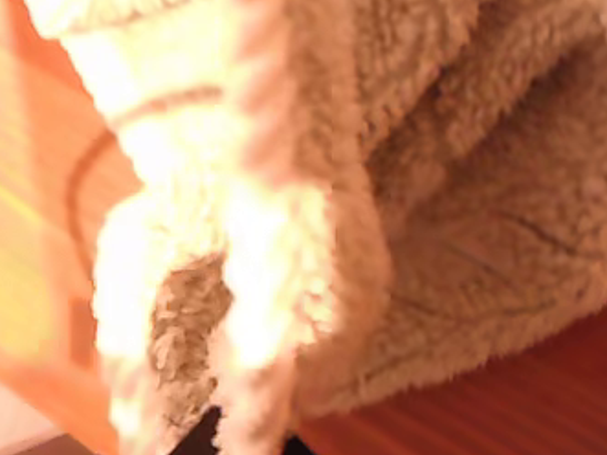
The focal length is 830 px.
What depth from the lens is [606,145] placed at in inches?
5.97

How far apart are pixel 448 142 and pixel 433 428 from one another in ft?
0.207

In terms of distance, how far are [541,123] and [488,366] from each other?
2.01 inches

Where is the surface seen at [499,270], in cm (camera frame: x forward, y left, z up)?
(16.2, -3.7, -0.8)

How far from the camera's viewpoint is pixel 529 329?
163 millimetres

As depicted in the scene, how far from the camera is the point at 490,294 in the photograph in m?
0.163

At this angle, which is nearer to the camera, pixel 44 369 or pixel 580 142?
pixel 580 142

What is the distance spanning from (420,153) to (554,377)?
2.07 inches

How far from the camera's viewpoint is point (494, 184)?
0.160m

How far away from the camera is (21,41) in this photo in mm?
211

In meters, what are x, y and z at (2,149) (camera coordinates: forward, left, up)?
(0.218, 0.080, 0.021)

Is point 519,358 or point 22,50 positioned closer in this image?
point 519,358

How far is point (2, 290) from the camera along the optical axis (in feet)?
0.737

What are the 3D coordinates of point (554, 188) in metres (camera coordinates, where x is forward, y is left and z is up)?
(0.156, -0.045, 0.007)

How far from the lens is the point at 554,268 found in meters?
0.158

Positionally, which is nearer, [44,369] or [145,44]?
[145,44]

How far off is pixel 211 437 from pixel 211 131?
0.073 m

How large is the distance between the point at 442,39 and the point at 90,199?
0.333ft

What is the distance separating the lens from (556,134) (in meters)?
0.154

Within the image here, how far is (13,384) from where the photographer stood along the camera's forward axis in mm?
228

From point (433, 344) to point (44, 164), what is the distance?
11.1 centimetres
